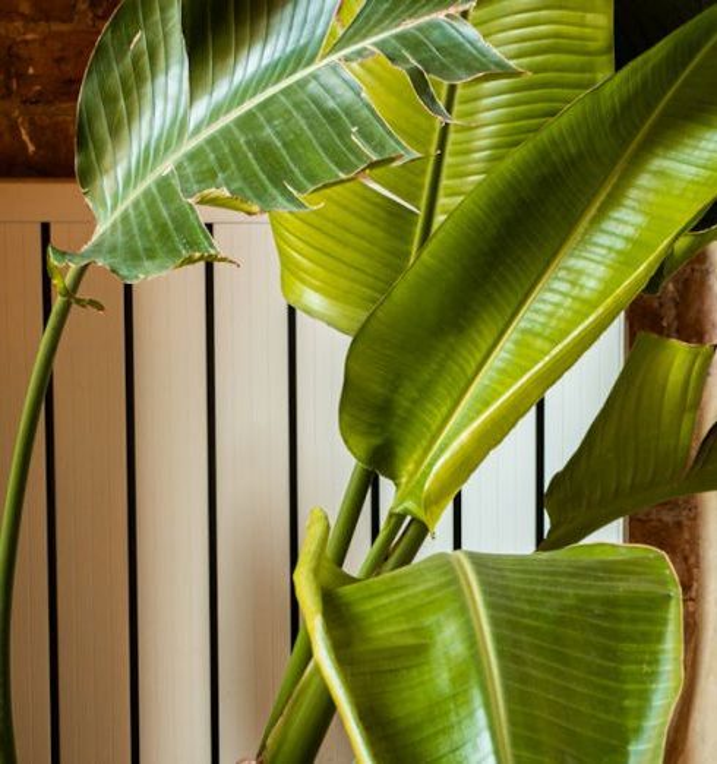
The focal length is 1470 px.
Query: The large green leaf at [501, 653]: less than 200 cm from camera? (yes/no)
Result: yes
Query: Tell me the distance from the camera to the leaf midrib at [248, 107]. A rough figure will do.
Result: About 117 cm.
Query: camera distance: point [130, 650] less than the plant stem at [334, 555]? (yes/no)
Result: no
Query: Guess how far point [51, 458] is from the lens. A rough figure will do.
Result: Approximately 173 cm.
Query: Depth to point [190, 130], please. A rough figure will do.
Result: That's 119 cm.
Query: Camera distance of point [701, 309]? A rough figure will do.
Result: The camera is 173 cm from point [701, 309].
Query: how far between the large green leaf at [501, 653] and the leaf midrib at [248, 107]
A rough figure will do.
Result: They're about 47 cm apart.
